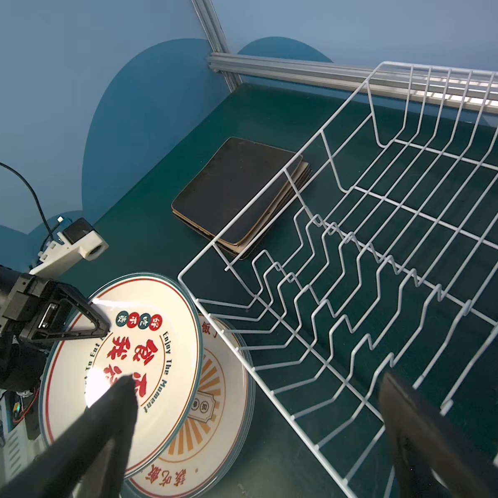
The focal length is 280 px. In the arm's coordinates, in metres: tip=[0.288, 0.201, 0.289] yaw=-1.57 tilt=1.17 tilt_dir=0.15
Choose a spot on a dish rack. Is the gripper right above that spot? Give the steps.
Dish rack: pixel (450, 260)
Where the gripper would land: (337, 449)
Offset right in the picture ≈ 0.168 m
Offset up in the picture ≈ 0.173 m
Picture right, in the arm's axes = (cos(yaw), sin(yaw)) = (cos(-1.57), sin(-1.57)) = (0.001, -1.000)
Picture up, in the arm's axes = (-sin(yaw), cos(yaw)) = (1.000, 0.001)
Move = offset right · picture right + offset up · picture up = 0.168 · (0.001, -1.000) + 0.173 · (1.000, 0.001) = (0.173, -0.168) m
Goal = tip + move = (0.288, 0.201) + (0.173, -0.168) = (0.461, 0.033) m
Length of the move = √(0.173² + (-0.168)²) = 0.241 m
Lined up (within 0.02 m)? 0.241 ≥ 0.02, so no
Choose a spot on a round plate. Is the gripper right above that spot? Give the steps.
Round plate: pixel (151, 346)
Where the gripper would land: (337, 449)
Offset right in the picture ≈ -0.178 m
Offset up in the picture ≈ 0.085 m
Picture right, in the arm's axes = (cos(yaw), sin(yaw)) = (cos(-1.57), sin(-1.57)) = (0.001, -1.000)
Picture up, in the arm's axes = (-sin(yaw), cos(yaw)) = (1.000, 0.001)
Move = offset right · picture right + offset up · picture up = -0.178 · (0.001, -1.000) + 0.085 · (1.000, 0.001) = (0.085, 0.178) m
Goal = tip + move = (0.288, 0.201) + (0.085, 0.178) = (0.373, 0.379) m
Length of the move = √(0.085² + 0.178²) = 0.197 m
Lined up (within 0.02 m)? 0.197 ≥ 0.02, so no
